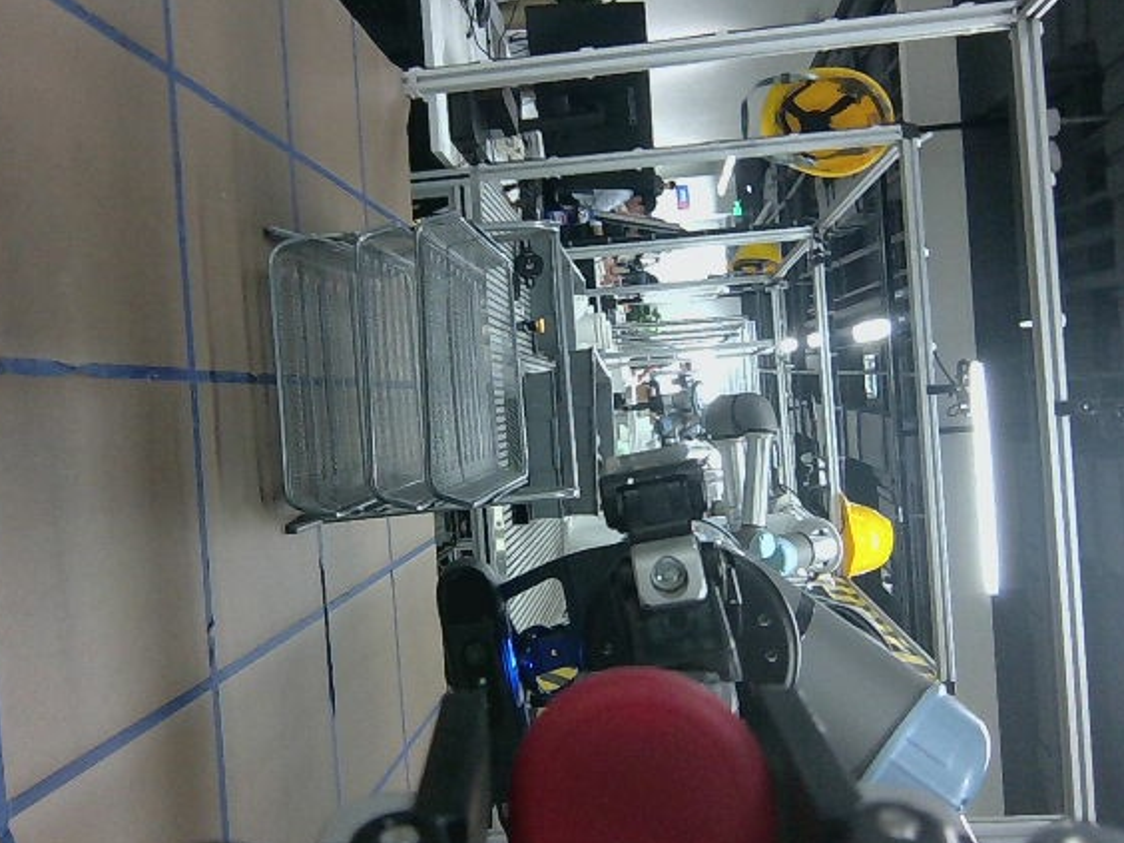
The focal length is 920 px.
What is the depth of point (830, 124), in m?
2.13
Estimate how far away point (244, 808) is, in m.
0.76
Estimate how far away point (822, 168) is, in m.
2.15
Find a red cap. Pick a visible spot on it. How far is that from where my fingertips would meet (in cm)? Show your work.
Where the fingertips would meet: at (621, 741), depth: about 16.0 cm
Red cap: at (644, 786), depth: about 13.9 cm
Ahead = object depth - fingertip depth = 13.9 - 16.0 = -2.1 cm
Right of the fingertips: about 0.2 cm
Down from the fingertips: about -0.1 cm
Straight-line distance = sqrt(ahead^2 + right^2 + down^2) = sqrt((-2.1)^2 + 0.2^2 + (-0.1)^2) = 2.1 cm
